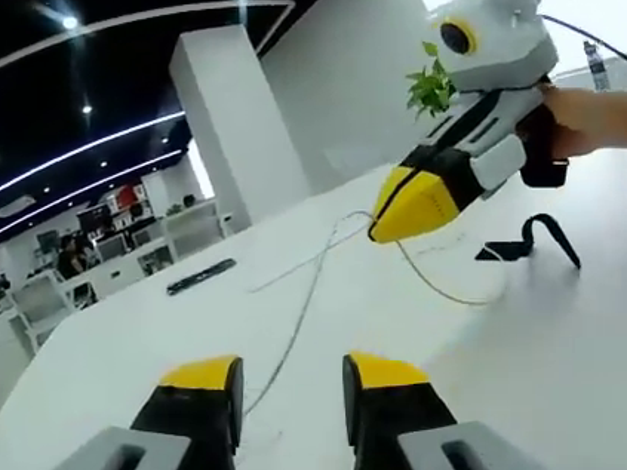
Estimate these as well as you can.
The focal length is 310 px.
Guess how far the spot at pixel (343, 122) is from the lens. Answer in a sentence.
From the viewpoint of this photo, the spot at pixel (343, 122) is 3153 millimeters away.
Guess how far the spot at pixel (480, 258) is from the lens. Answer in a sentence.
From the viewpoint of this photo, the spot at pixel (480, 258) is 266 millimeters away.
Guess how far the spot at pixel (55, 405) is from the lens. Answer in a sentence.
From the viewpoint of this photo, the spot at pixel (55, 405) is 237 millimeters away.
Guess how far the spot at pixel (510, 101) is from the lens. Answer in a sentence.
From the viewpoint of this photo, the spot at pixel (510, 101) is 148 millimeters away.
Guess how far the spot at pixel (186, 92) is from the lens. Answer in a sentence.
From the viewpoint of this photo, the spot at pixel (186, 92) is 2714 millimeters away.
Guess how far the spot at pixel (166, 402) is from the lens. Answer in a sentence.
From the viewpoint of this photo, the spot at pixel (166, 402) is 74 millimeters away.
